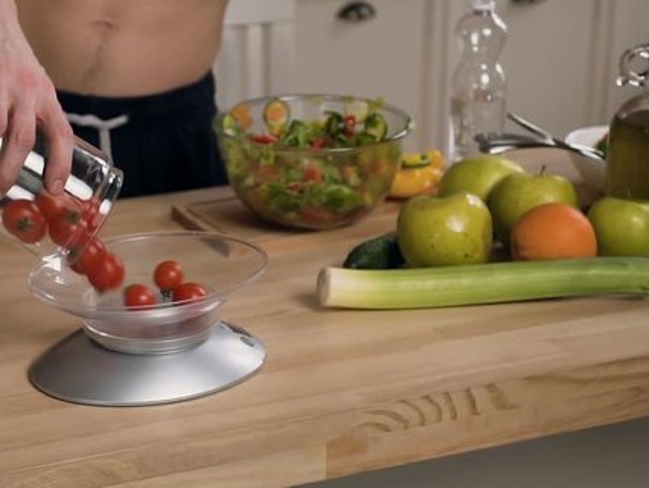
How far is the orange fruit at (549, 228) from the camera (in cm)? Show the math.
Opposite edges: (511, 234), (594, 229)
Physical span ≈ 7.6 cm
Span in the image = √((594 - 511)² + (234 - 229)²) = 83 px
Focal length ≈ 1370 px
Distance from the camera = focal length · physical span / span in the image = 1370 · 7.6 / 83 = 125.4 cm
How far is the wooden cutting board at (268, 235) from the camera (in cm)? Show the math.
Opposite edges: (170, 210), (394, 228)
Physical span ≈ 24.2 cm
Span in the image = √((394 - 170)² + (228 - 210)²) = 225 px
Distance from the camera = focal length · physical span / span in the image = 1370 · 24.2 / 225 = 147.4 cm
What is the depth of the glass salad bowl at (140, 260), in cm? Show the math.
Opposite edges: (30, 274), (261, 274)
Physical span ≈ 19.2 cm
Span in the image = 261 - 30 = 231 px
Distance from the camera = focal length · physical span / span in the image = 1370 · 19.2 / 231 = 113.9 cm
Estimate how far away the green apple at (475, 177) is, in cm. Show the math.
Opposite edges: (449, 166), (523, 171)
Physical span ≈ 7.5 cm
Span in the image = √((523 - 449)² + (171 - 166)²) = 74 px
Distance from the camera = focal length · physical span / span in the image = 1370 · 7.5 / 74 = 138.9 cm
